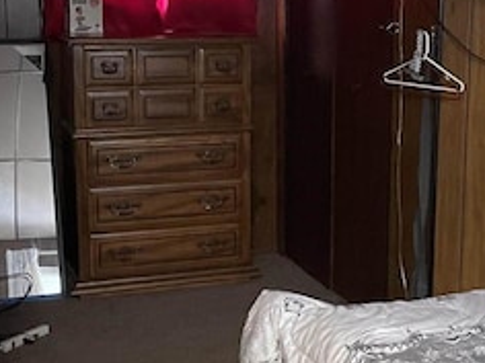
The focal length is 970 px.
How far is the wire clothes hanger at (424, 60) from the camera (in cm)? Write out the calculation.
Edge pixels: (382, 83), (465, 83)
Physical size ≈ 31.3 cm
Size in pixels = 465 - 382 = 83 px
Depth = focal length · physical size / size in pixels = 970 · 31.3 / 83 = 365.8 cm
